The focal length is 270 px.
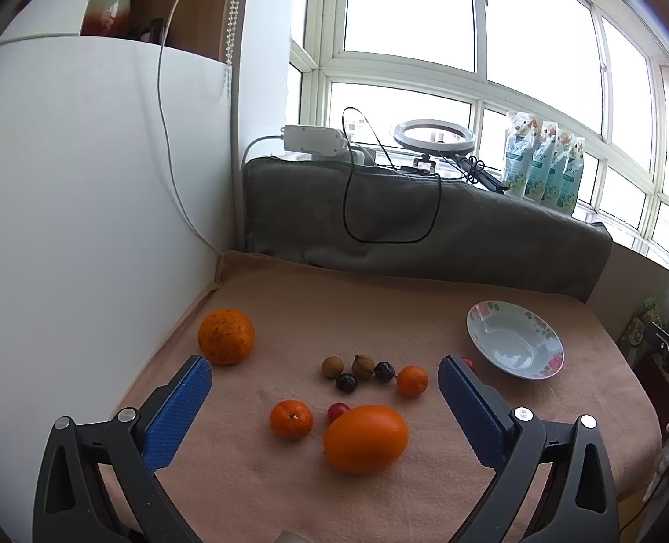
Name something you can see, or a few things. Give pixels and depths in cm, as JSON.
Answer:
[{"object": "big orange", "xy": [226, 342], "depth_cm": 28.1}]

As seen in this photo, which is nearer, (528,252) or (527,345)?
(527,345)

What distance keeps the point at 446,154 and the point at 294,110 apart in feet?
2.12

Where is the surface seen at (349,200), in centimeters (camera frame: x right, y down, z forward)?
(2.4, -11.4, 42.5)

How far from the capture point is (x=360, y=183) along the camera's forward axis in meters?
0.41

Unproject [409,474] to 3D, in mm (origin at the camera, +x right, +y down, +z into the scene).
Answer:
(72, 186, 191)

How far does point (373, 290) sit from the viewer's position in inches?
18.15

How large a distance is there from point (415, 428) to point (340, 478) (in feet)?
0.31

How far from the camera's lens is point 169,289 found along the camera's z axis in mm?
312

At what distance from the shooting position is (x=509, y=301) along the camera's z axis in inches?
17.46

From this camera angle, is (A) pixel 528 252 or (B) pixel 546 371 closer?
(B) pixel 546 371

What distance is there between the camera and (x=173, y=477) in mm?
160

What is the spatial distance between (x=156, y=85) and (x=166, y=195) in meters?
0.14

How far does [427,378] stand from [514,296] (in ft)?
1.05

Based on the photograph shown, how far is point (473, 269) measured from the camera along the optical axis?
1.477 ft

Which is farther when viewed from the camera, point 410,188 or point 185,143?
point 410,188

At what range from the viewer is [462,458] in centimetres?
20.0

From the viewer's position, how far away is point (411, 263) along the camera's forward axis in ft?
1.48
